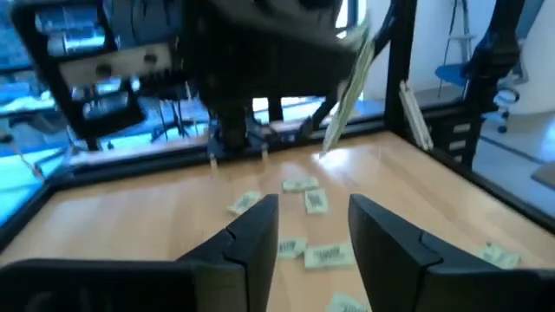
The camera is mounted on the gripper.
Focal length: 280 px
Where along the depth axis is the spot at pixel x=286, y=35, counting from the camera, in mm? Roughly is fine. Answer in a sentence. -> The spot at pixel x=286, y=35 is at a depth of 117 mm.
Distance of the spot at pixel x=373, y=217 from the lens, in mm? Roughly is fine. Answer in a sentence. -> The camera is separated from the spot at pixel x=373, y=217 by 83 mm.
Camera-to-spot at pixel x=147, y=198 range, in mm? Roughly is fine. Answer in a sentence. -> The estimated depth of the spot at pixel x=147, y=198 from the camera is 494 mm.
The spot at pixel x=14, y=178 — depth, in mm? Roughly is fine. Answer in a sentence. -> The distance between the camera and the spot at pixel x=14, y=178 comes out to 2461 mm.
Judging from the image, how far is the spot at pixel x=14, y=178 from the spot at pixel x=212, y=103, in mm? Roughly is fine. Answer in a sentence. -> The vector from the spot at pixel x=14, y=178 to the spot at pixel x=212, y=103 has a length of 3286 mm.
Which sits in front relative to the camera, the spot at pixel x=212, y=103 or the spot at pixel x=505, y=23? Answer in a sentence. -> Comparing the spot at pixel x=212, y=103 and the spot at pixel x=505, y=23, the smaller distance from the camera belongs to the spot at pixel x=212, y=103.
